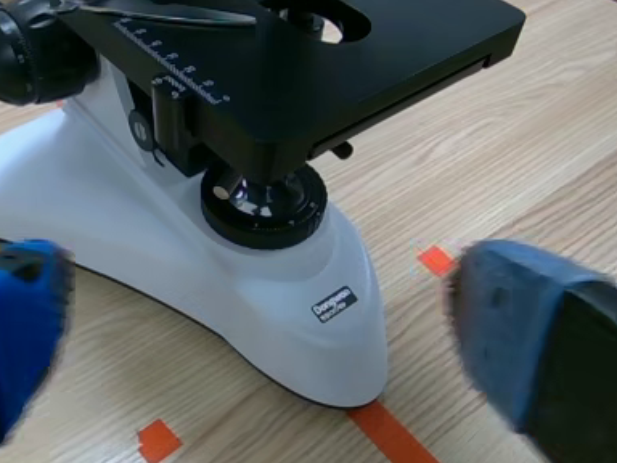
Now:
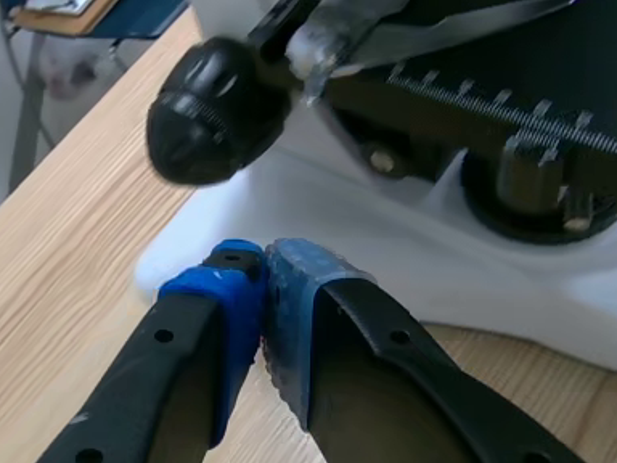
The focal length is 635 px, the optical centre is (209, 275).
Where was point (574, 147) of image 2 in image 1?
[192, 95]
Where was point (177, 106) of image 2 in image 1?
[4, 27]
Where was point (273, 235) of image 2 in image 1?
[55, 177]
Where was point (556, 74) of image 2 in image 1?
[212, 57]
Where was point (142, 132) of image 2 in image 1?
hidden
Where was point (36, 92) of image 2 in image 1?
out of view
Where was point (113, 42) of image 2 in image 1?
hidden
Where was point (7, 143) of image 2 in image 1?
out of view
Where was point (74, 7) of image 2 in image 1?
out of view
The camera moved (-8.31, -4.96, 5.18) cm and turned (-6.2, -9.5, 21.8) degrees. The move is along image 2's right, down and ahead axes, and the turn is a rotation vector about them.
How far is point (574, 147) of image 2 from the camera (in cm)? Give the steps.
Same point in image 1: (192, 95)
Lens distortion: small
Without the rotation = (192, 95) rotated by (6.2, 9.5, -21.8) degrees = (215, 20)
Parallax in x = 215 − 574 = -359 px
Pixels from centre = 215 − 209 = 6 px
Depth = (focal length × move right − pixels from centre × move ahead) / parallax = (635 × (-8.31) − 6 × 5.18) / (-359) = (-5276.85 − 31.08) / (-359) = -5307.93 / (-359) = 14.8 cm
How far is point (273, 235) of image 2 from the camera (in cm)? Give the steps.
Same point in image 1: (55, 177)
Lens distortion: small
Without the rotation = (55, 177) rotated by (6.2, 9.5, -21.8) degrees = (121, 155)
Parallax in x = 121 − 273 = -152 px
Pixels from centre = 121 − 209 = -88 px
Depth = (focal length × move right − pixels from centre × move ahead) / parallax = (635 × (-8.31) − (-88) × 5.18) / (-152) = (-5276.85 − (-455.84)) / (-152) = -4821.01 / (-152) = 31.7 cm
